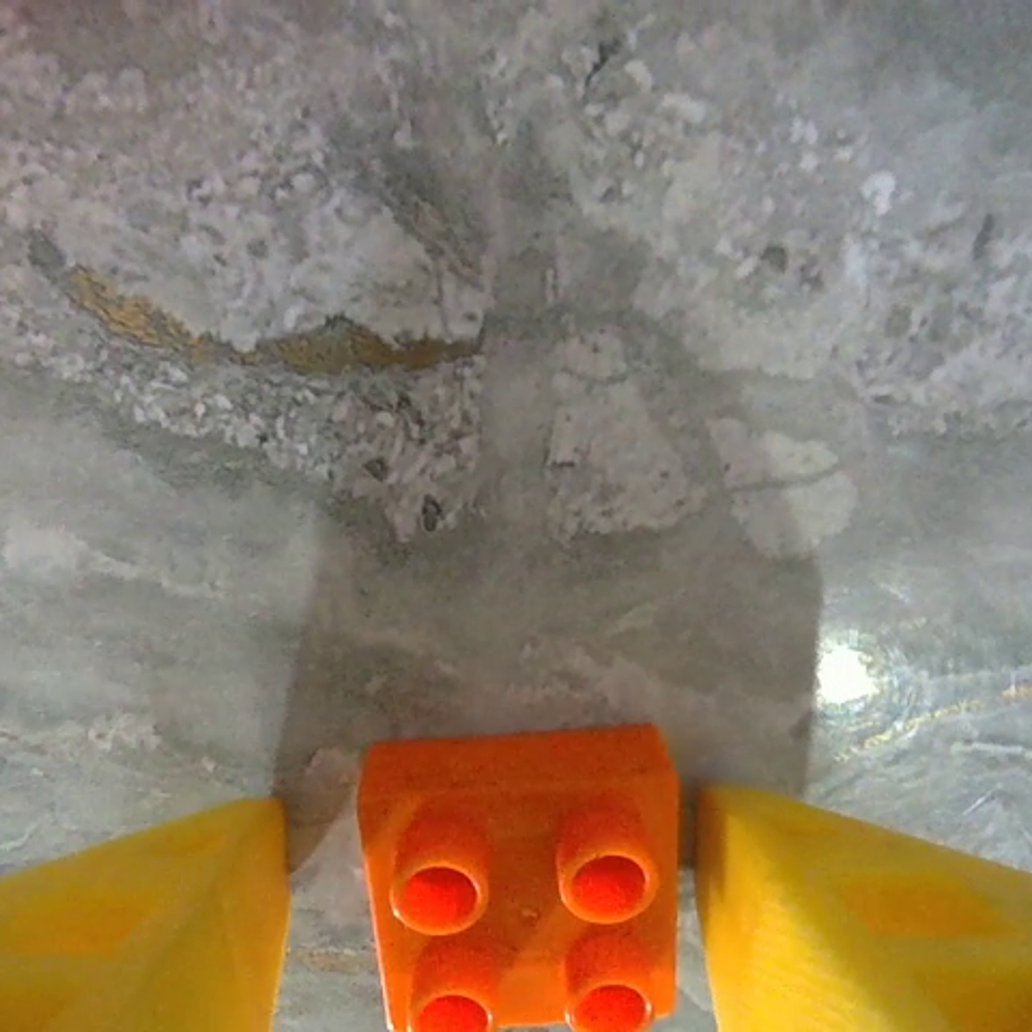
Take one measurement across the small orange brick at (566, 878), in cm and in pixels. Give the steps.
Real size: about 3.1 cm
Opposite edges: (368, 878), (674, 878)
Apparent size = 674 - 368 = 306 px
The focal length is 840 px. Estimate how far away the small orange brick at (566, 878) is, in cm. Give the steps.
Depth = focal length * real size / apparent size = 840 * 3.1 / 306 = 8.5 cm
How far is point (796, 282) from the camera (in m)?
0.075
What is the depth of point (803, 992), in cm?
6.3
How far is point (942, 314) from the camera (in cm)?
7.6
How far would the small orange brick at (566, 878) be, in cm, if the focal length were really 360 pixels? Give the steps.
Depth = focal length * real size / apparent size = 360 * 3.1 / 306 = 3.6 cm
